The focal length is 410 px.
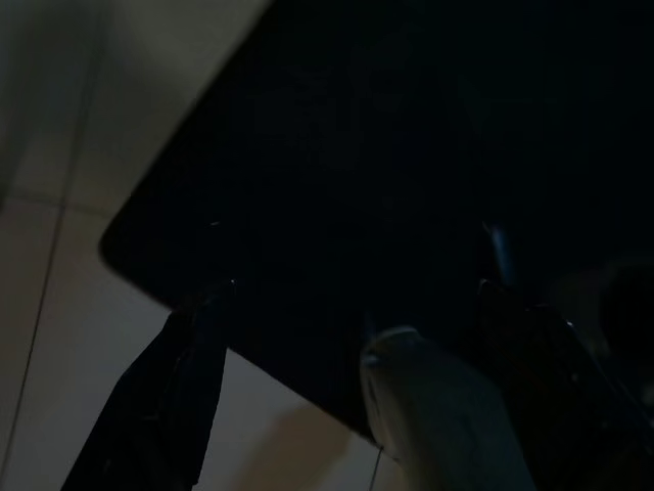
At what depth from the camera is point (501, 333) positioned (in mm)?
92

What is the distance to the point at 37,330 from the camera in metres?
0.629

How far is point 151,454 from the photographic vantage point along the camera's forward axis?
6.6cm

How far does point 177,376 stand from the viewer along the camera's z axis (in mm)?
73

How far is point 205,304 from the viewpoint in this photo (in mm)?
87

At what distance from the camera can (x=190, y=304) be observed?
9.0 cm

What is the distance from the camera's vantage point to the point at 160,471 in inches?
2.65

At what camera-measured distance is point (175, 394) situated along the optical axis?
0.071 meters
